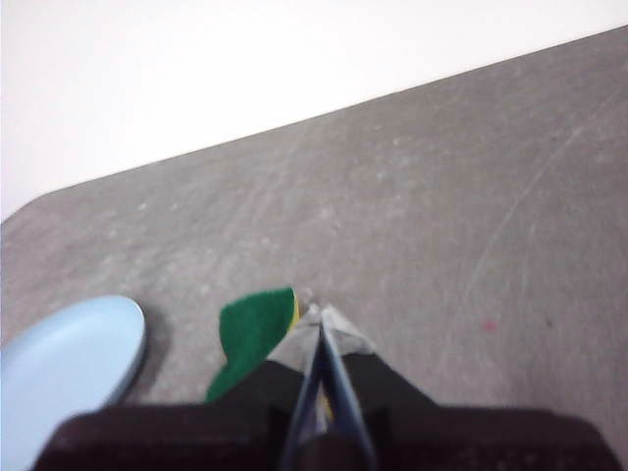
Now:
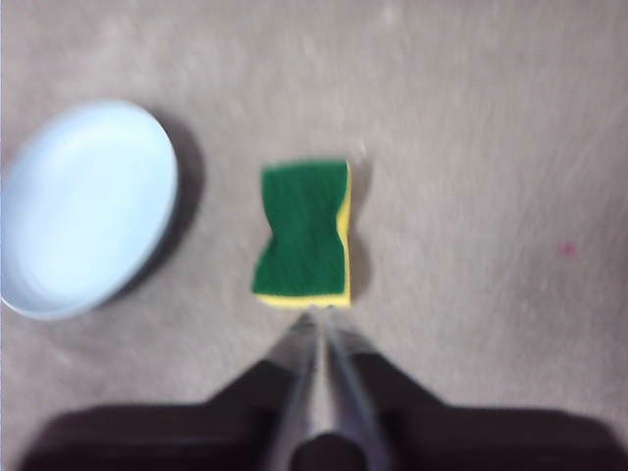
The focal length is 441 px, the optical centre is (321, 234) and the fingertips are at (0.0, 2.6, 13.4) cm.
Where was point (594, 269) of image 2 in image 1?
[514, 335]
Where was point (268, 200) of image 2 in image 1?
[224, 332]
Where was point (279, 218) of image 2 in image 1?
[234, 343]
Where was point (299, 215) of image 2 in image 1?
[252, 333]
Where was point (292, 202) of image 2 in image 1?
[246, 326]
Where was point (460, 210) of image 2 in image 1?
[395, 318]
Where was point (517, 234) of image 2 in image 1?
[445, 323]
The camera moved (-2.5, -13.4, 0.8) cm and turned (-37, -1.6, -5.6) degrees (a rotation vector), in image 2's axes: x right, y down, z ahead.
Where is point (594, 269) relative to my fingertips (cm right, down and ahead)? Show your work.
Same point in image 1: (514, 335)
Lens distortion: small
With the camera's turn undone = (514, 335) rotated by (37, 1.6, 5.6) degrees = (543, 58)
Disparity in y = 58 - 269 = -211 px
Pixels from centre = 58 - 234 = -176 px
Depth = (focal length × move down - pixels from centre × move ahead) / disparity = (441 × (-13.4) - (-176) × 0.8) / (-211) = (-5909.4 - (-140.8)) / (-211) = -5768.6 / (-211) = 27.3 cm
Right of the camera ≈ 16.7 cm
Down from the camera ≈ 2.2 cm
From the fingertips = (right, down, depth) - fingertips = (16.7, 2.2, 27.3) - (0.0, 2.6, 13.4) = (16.7, -0.4, 13.9) cm
Between the fingers? no
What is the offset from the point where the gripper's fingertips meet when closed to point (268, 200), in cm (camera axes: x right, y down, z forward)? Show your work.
Same point in image 1: (224, 332)
Lens distortion: small
With the camera's turn undone = (224, 332) rotated by (37, 1.6, 5.6) degrees = (235, 23)
Disparity in y = 23 - 200 = -177 px
Pixels from centre = 23 - 234 = -211 px
Depth = (focal length × move down - pixels from centre × move ahead) / disparity = (441 × (-13.4) - (-211) × 0.8) / (-177) = (-5909.4 - (-168.8)) / (-177) = -5740.6 / (-177) = 32.4 cm
Right of the camera = (x - centre x) × depth / focal length = (268 - 321) × 32.4 / 441 = -3.9 cm
Down from the camera = (y - centre y) × depth / focal length = (200 - 234) × 32.4 / 441 = -2.5 cm
From the fingertips = (right, down, depth) - fingertips = (-3.9, -2.5, 32.4) - (0.0, 2.6, 13.4) = (-3.9, -5.1, 19.0) cm
Between the fingers? no
